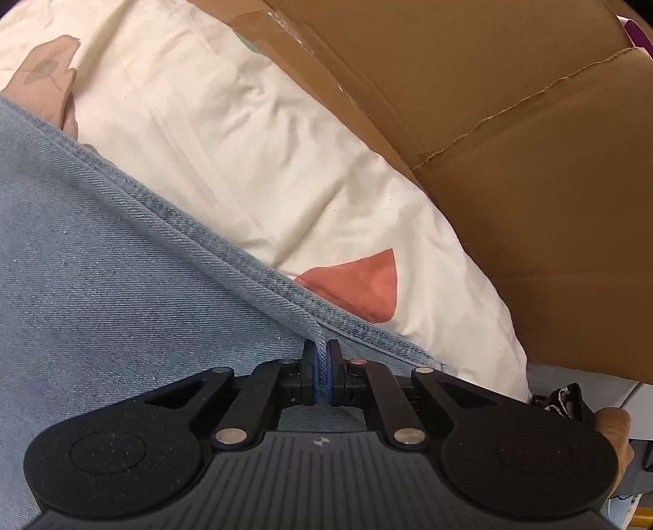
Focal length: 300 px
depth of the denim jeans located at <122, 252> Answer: About 0.127 m from the camera.
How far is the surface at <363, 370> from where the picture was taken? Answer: Depth: 0.098 m.
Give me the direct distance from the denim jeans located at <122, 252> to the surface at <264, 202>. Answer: About 0.084 m apart.
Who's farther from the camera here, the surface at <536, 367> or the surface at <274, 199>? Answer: Probably the surface at <536, 367>.
